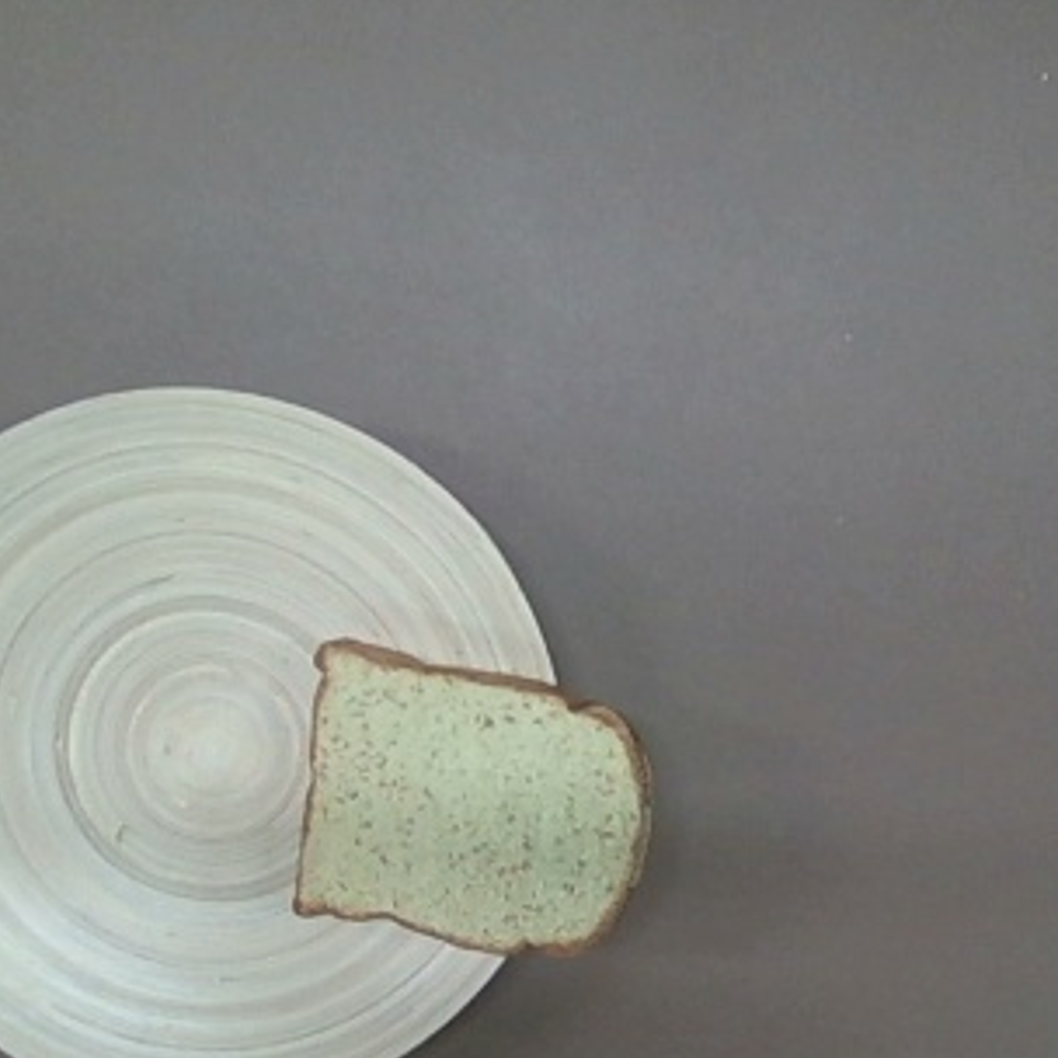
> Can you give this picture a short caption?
Bread slice on plate's edge
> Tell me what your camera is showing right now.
A slice of speckled bread with a brown crust hangs over the edge of a round, pale plate on a plain grey surface.
> Set the gripper width for the bread at pixel column 475, row 802: how wide is it? Answer in centimetres.
14.4
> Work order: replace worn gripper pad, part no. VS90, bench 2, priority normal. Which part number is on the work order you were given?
The work order lists part number VS90.
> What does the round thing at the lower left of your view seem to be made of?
Possibly whitewashed wood or bamboo
> Estimate the true distance between the bread at pixel column 475, row 802 and the plate at pixel column 64, row 736. Answer in centimetres.
18.3
